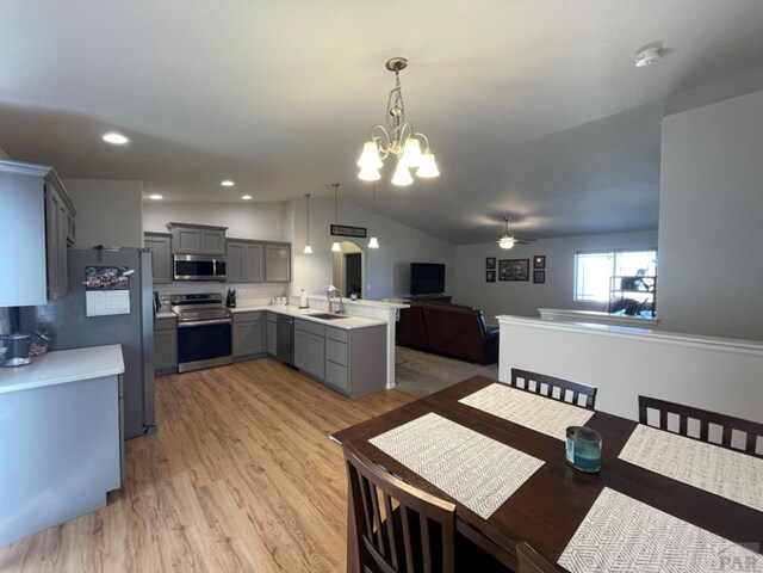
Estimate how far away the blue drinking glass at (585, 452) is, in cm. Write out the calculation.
Edge pixels: (584, 426), (584, 472)
Physical span ≈ 16.0 cm
Apparent span = 472 − 426 = 46 px
Focal length ≈ 330 px
Depth = focal length × physical span / apparent span = 330 × 16.0 / 46 = 114.8 cm
